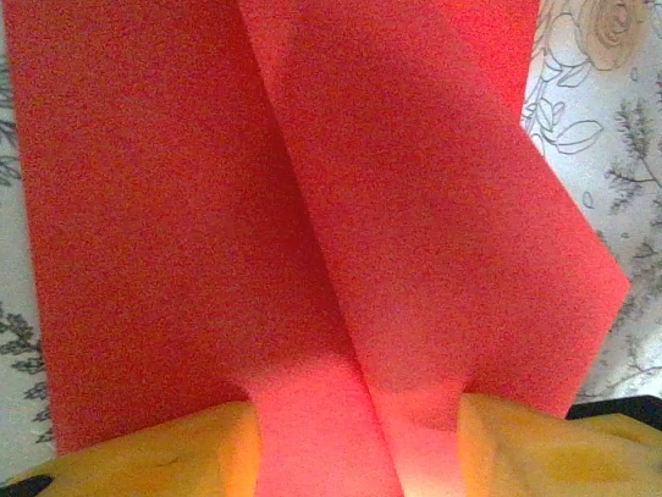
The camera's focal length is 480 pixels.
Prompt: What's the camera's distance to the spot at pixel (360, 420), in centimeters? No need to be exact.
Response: 11 centimeters.

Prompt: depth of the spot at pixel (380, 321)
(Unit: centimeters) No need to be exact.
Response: 10 centimeters.

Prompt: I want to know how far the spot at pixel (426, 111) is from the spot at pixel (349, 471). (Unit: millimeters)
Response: 81 millimeters.

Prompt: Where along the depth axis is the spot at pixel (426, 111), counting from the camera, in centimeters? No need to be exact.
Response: 8 centimeters.

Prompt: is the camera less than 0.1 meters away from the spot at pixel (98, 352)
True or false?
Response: True.

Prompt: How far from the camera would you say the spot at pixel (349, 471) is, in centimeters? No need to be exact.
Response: 11 centimeters.

